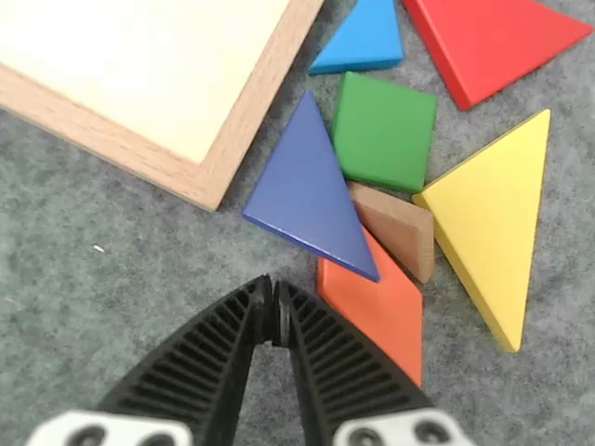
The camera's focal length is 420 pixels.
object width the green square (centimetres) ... 3.6
